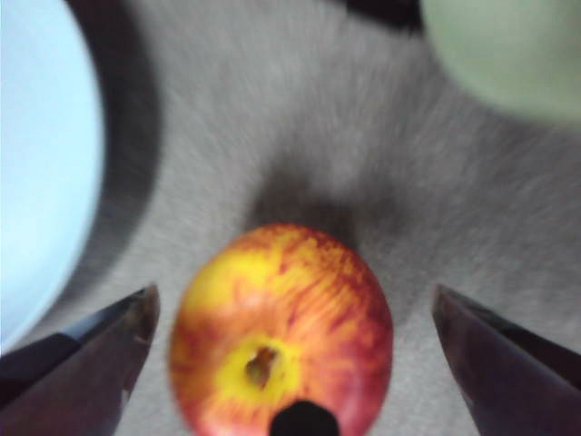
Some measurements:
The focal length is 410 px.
The separation between the fingertips and the apple measures 28 mm.
